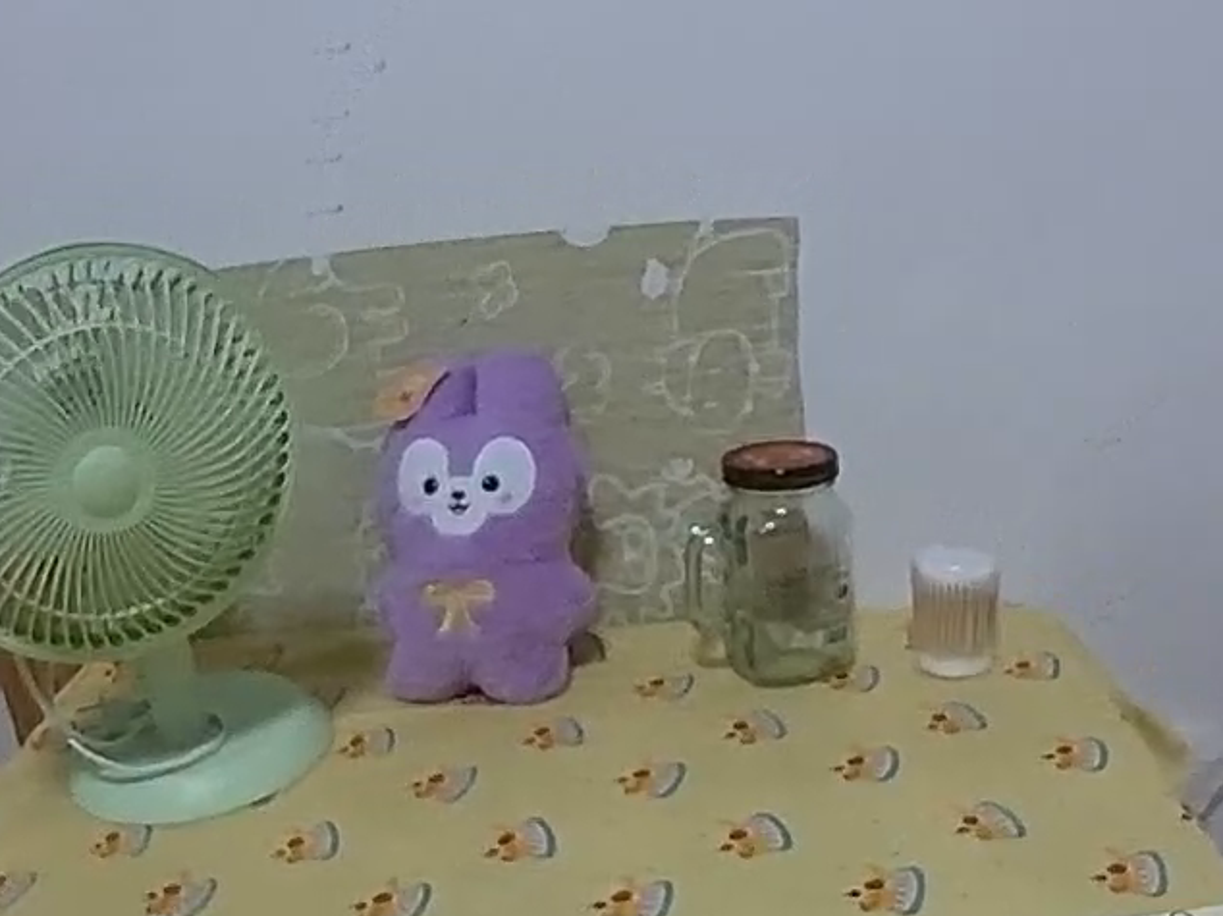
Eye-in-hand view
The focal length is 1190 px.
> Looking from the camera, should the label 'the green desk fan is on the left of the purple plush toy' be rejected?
No
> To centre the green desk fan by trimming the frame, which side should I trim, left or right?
Right
